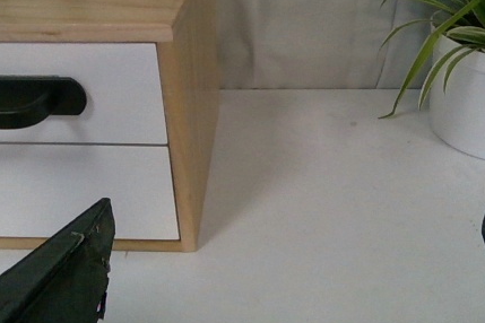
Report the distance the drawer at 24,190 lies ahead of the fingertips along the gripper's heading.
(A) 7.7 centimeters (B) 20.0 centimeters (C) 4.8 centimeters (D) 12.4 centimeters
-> (B)
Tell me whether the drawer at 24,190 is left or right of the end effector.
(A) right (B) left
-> (B)
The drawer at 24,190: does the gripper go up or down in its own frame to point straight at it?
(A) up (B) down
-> (B)
